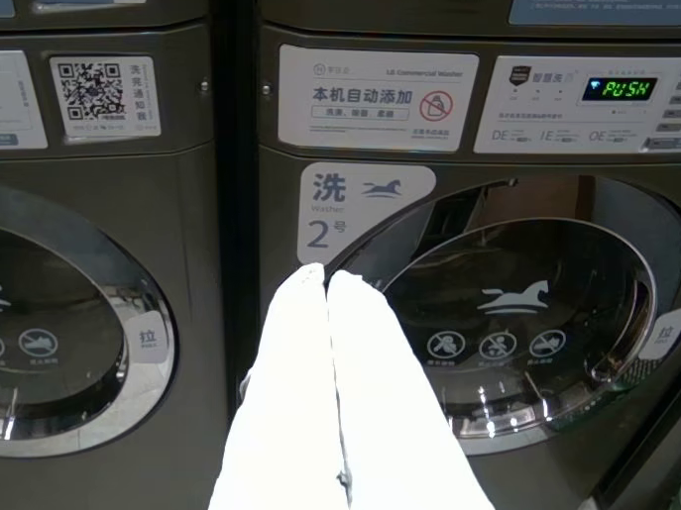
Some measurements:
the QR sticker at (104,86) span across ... 9.8 cm.
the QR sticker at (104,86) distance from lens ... 65.8 cm.
